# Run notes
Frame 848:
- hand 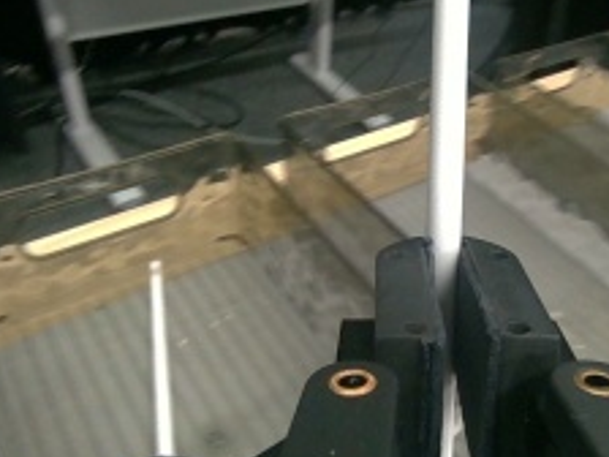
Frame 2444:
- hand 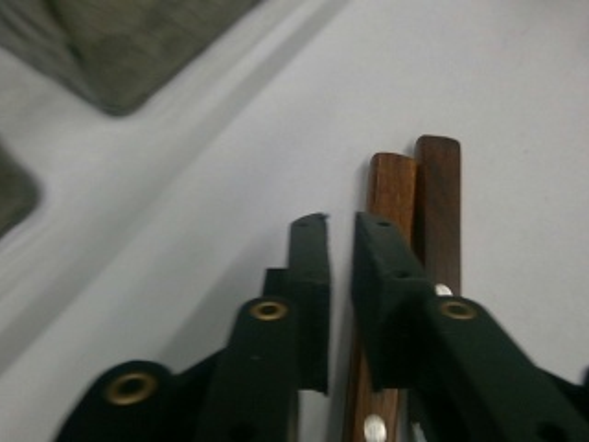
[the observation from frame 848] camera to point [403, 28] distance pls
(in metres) 2.23
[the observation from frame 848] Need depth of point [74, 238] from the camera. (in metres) 0.33
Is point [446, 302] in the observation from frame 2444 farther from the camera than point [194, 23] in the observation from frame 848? no
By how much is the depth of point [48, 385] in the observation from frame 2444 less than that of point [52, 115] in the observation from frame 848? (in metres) 1.61
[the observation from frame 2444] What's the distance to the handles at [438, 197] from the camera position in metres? 0.13
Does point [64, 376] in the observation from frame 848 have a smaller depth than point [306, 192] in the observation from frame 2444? no
